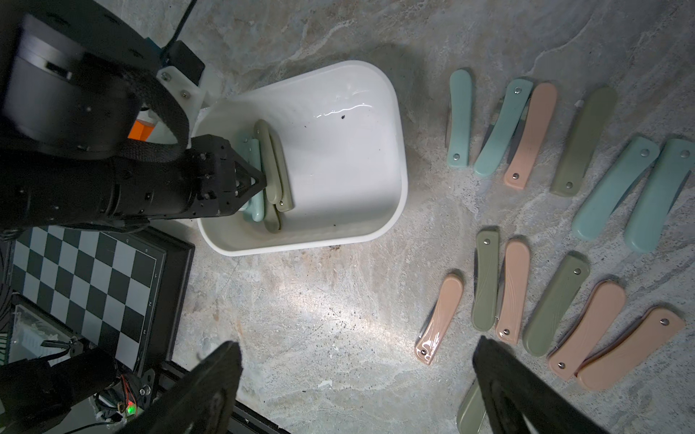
Align with the teal knife at pixel (x=621, y=178): left or right?
right
Should the arm shift up or down, in the image from its camera, to be aimed at the teal knife at pixel (x=621, y=178)?
up
After going 28 cm forward, am I still short of the teal knife at pixel (x=621, y=178)?
nope
